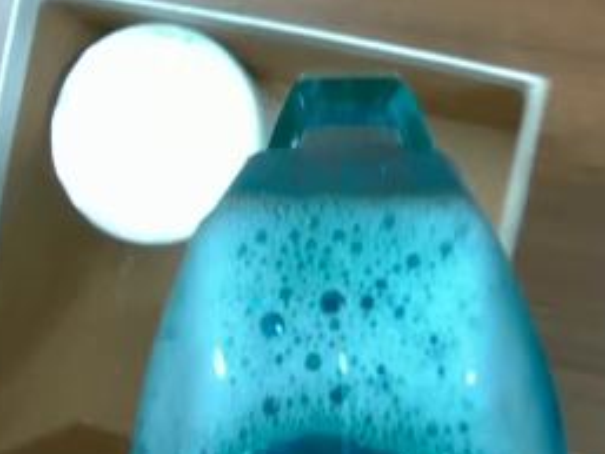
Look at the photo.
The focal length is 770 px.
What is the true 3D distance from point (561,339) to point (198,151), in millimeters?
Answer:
174 millimeters
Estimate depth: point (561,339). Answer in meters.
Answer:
0.325 meters
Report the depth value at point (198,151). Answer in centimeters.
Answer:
28.4 centimeters
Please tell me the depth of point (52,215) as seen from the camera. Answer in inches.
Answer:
12.4 inches
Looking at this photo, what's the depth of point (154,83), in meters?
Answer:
0.289 meters
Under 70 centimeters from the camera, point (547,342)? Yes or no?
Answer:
yes
